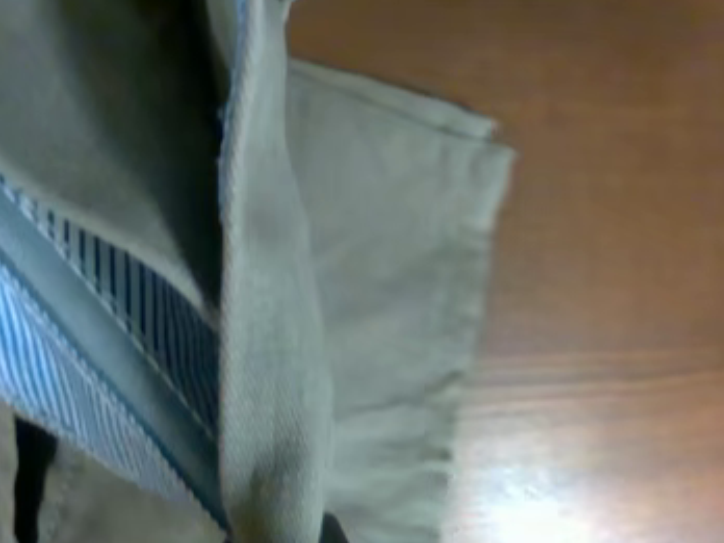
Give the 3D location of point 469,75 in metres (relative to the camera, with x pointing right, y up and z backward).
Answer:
(0.059, 0.110, -0.398)

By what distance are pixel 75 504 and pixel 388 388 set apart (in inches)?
7.00

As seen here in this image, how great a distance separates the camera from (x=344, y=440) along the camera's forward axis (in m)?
0.376

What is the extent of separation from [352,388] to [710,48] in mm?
321

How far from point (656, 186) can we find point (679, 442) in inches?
6.82

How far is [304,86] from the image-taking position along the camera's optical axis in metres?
0.361

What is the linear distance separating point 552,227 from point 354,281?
0.433ft

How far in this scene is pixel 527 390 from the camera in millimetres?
423

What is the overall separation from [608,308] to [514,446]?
4.18 inches

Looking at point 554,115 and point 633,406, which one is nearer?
point 554,115

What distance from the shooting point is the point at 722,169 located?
47.4 centimetres

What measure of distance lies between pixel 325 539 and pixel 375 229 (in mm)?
304

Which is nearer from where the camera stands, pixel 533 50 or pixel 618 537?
pixel 533 50

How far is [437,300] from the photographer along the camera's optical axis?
39.7 centimetres

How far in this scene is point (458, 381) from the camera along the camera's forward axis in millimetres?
405

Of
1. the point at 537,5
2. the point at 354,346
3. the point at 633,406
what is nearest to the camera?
the point at 354,346

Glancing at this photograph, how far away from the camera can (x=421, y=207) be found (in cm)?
39.0

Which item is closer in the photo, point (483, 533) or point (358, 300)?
point (358, 300)

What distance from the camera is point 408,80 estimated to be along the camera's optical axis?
0.384 m

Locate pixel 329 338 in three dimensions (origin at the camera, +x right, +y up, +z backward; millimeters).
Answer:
(-19, -37, -372)

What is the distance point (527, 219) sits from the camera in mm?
417

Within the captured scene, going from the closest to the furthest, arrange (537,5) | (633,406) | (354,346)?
(354,346) < (537,5) < (633,406)

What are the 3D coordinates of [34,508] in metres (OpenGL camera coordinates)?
(-0.159, -0.115, -0.308)
